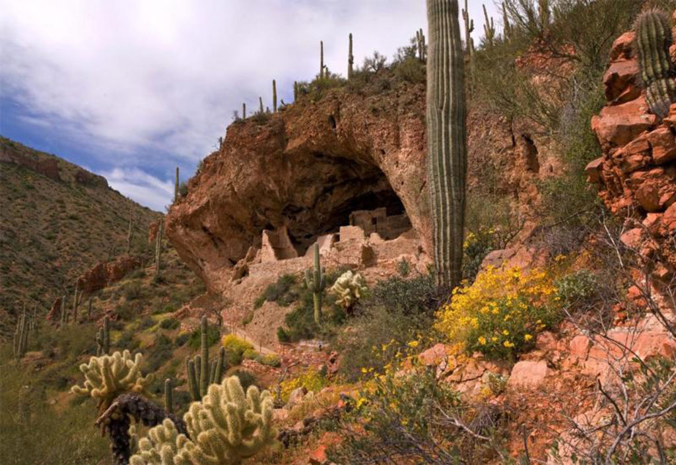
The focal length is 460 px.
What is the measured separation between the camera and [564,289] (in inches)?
187

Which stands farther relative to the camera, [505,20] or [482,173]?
[482,173]

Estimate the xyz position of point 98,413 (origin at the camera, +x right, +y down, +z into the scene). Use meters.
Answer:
(-3.76, 2.84, 7.28)

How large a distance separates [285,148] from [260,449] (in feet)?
46.6

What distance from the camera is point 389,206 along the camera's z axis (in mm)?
19078

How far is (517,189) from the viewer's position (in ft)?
35.9

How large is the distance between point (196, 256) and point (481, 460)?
66.7 ft

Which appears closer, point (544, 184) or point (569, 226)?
point (569, 226)

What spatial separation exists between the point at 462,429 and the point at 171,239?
69.0ft

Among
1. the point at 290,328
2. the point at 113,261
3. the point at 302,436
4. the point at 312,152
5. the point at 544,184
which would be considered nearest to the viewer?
the point at 302,436

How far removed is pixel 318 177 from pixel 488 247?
32.8ft

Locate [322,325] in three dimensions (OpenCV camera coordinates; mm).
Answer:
(-415, 2487, 12375)

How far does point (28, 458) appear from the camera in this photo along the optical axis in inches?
236

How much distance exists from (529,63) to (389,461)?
342 inches

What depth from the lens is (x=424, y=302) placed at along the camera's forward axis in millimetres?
7887

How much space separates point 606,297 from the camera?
428cm

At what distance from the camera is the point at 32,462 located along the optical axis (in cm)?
595

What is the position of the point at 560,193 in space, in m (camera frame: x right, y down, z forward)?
(3.39, -0.59, 7.04)

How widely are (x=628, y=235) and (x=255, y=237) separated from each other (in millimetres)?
17377

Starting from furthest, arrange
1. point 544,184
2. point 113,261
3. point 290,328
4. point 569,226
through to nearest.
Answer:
point 113,261 → point 290,328 → point 544,184 → point 569,226

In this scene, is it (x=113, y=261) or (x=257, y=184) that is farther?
(x=113, y=261)

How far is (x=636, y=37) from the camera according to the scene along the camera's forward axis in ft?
15.9

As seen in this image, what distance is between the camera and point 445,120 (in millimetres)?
7938
